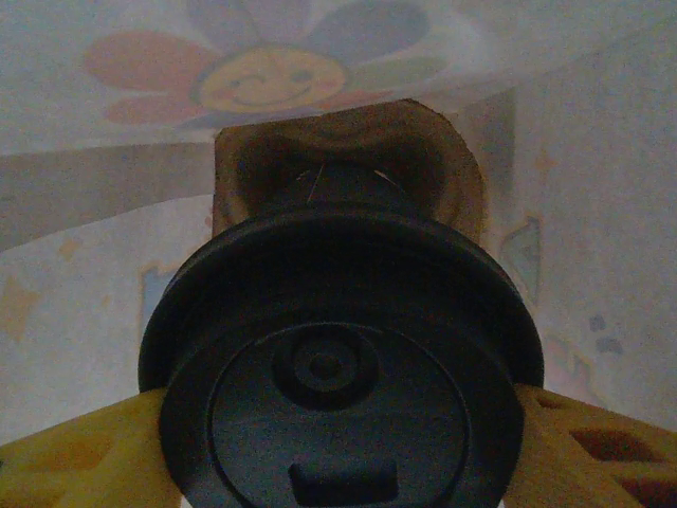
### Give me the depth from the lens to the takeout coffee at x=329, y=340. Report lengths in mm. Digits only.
69

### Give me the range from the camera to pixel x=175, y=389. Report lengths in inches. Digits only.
2.8

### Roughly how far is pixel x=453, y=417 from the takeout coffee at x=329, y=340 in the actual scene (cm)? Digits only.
2.7

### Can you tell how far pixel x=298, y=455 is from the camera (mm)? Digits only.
78

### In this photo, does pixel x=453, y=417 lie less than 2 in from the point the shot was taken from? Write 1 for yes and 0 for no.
0

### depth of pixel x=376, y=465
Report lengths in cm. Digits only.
7.9

